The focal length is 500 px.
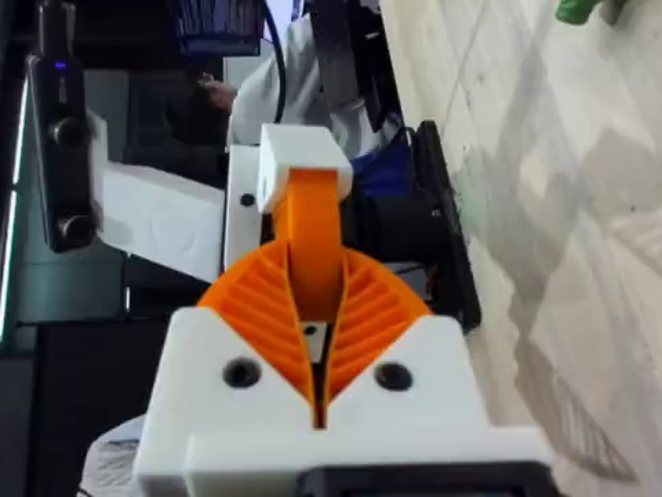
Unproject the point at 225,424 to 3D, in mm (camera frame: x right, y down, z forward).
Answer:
(-25, 41, 116)

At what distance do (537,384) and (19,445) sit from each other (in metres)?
2.152

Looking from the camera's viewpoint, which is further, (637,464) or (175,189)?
(175,189)

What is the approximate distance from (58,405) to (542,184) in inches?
55.64

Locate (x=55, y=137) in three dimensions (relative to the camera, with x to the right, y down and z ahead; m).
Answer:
(-0.163, -0.066, 0.289)

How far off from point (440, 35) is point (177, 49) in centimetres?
187.7

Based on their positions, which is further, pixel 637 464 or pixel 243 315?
pixel 637 464

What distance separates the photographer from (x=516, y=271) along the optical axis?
359 mm

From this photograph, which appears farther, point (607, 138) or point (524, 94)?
point (524, 94)

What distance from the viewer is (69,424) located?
4.355ft

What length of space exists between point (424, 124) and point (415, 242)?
0.127 metres

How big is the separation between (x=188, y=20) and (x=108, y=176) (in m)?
1.955

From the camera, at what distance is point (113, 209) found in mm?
310

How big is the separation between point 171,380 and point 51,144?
230 millimetres

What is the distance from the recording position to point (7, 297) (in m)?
2.576

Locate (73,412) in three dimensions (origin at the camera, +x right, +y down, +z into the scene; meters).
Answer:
(-0.697, 0.444, 1.334)

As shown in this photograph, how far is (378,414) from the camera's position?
115mm

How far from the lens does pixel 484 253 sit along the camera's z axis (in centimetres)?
40.1

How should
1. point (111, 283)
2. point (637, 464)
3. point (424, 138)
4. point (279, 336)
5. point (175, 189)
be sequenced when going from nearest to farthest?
point (279, 336), point (637, 464), point (175, 189), point (424, 138), point (111, 283)

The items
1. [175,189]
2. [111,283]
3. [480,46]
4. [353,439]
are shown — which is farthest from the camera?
[111,283]

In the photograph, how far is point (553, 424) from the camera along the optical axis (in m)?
0.323

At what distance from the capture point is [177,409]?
11.8cm

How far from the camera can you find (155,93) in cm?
312.1
